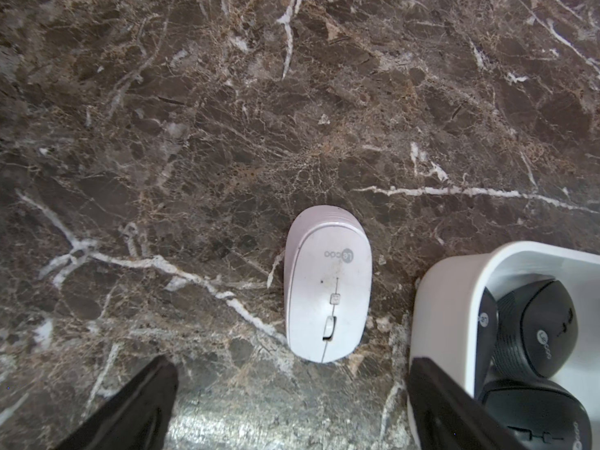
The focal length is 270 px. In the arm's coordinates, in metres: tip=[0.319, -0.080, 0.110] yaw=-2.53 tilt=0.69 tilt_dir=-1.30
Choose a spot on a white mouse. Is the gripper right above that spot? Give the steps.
White mouse: pixel (329, 250)
Spot straight below the gripper: (254, 320)
Gap right in the picture ≈ 0.042 m
Gap up in the picture ≈ 0.043 m
Picture right, in the arm's axes = (cos(yaw), sin(yaw)) = (cos(-2.53), sin(-2.53)) = (-0.819, -0.574)
Picture up, in the arm's axes = (-sin(yaw), cos(yaw)) = (0.574, -0.819)
Move = gap right * picture right + gap up * picture up = 0.042 * (-0.819, -0.574) + 0.043 * (0.574, -0.819) = (-0.010, -0.059) m
Goal = tip + move = (0.319, -0.080) + (-0.010, -0.059) = (0.309, -0.139) m
Distance to move = sqrt((-0.010)^2 + (-0.059)^2) = 0.060 m
Lined up (within 0.02 m)? 0.060 >= 0.02, so no
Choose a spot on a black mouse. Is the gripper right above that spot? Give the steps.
Black mouse: pixel (538, 319)
Spot straight below the gripper: (254, 320)
Gap right in the picture ≈ 0.208 m
Gap up in the picture ≈ -0.003 m
Picture right, in the arm's axes = (cos(yaw), sin(yaw)) = (cos(-2.53), sin(-2.53)) = (-0.819, -0.574)
Picture up, in the arm's axes = (-sin(yaw), cos(yaw)) = (0.574, -0.819)
Move = gap right * picture right + gap up * picture up = 0.208 * (-0.819, -0.574) + (-0.003) * (0.574, -0.819) = (-0.172, -0.117) m
Goal = tip + move = (0.319, -0.080) + (-0.172, -0.117) = (0.147, -0.197) m
Distance to move = sqrt((-0.172)^2 + (-0.117)^2) = 0.208 m
Lined up (within 0.02 m)? 0.208 >= 0.02, so no
